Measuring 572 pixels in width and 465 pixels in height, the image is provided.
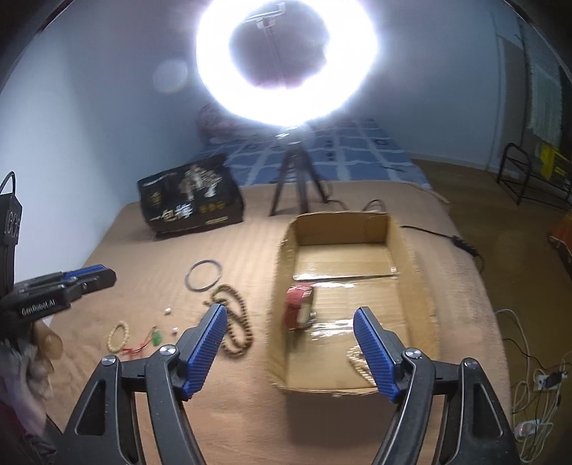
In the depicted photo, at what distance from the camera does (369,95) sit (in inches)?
47.40

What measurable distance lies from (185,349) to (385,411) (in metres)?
0.234

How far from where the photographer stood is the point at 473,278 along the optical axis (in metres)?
0.283

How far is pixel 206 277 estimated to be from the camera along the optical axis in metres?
0.370

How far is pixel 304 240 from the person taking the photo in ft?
1.245

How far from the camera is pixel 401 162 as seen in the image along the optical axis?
65.3 cm

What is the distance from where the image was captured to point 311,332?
26.5 cm

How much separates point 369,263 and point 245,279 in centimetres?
20.3

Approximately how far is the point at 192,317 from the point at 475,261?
0.527m

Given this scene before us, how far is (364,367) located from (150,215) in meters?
0.511

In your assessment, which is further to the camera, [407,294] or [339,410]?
[407,294]

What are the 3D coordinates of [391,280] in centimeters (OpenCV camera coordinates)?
(15.7, 4.8, 30.4)

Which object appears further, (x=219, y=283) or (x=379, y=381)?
(x=219, y=283)

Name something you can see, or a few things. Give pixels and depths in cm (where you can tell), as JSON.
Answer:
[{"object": "thin bangle", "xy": [203, 274]}, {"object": "brown bead necklace", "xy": [233, 322]}, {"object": "cardboard box", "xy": [404, 267], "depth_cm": 28.2}]

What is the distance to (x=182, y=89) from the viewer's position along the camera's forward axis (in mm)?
829

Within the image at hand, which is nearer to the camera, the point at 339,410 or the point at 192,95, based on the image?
the point at 339,410

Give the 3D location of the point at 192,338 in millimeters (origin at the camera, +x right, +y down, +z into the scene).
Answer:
(-41, 39, 83)

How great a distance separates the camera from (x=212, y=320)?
0.099 meters
